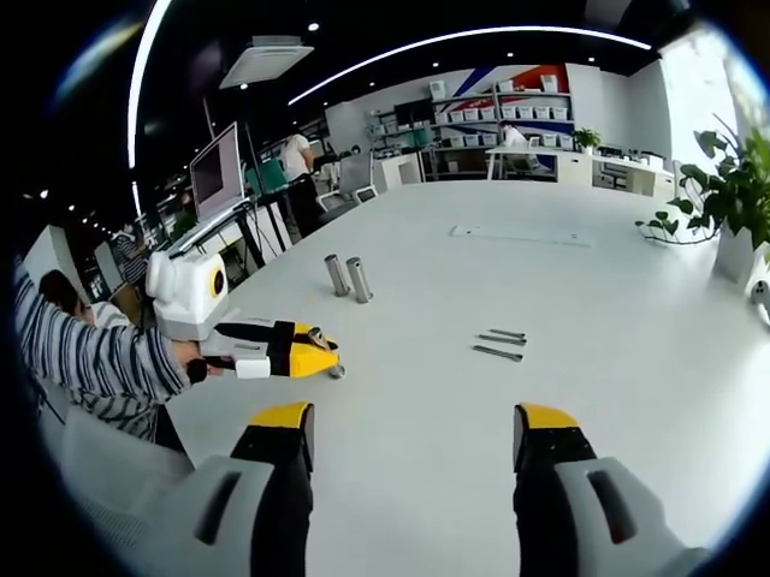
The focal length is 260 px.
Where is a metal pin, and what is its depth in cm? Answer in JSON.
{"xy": [365, 295], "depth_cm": 36.1}
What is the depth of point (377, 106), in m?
4.83
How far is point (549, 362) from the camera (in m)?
0.21
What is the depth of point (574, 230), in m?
0.44
